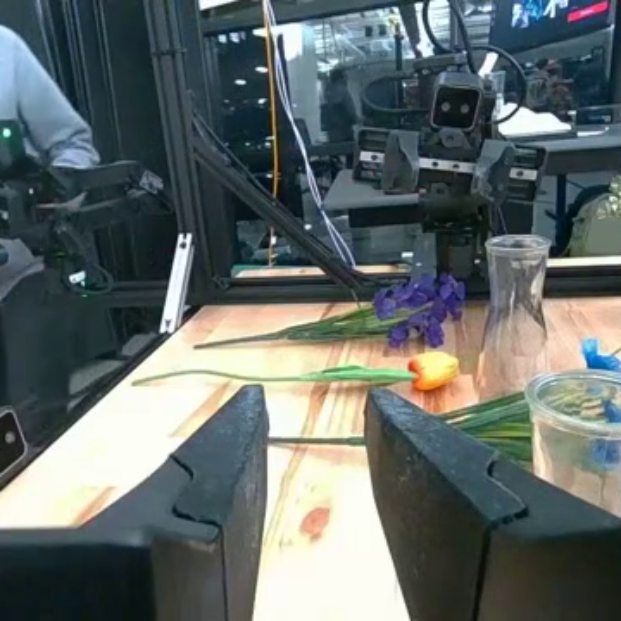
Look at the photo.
remaining TCP advance to the orange tulip seen at (435, 364): 34 centimetres
the vase seen at (514, 333) depth (from camera): 47 centimetres
the orange tulip seen at (435, 364) left-right relation to gripper: Right
required lateral move for the vase seen at (514, 333): Right
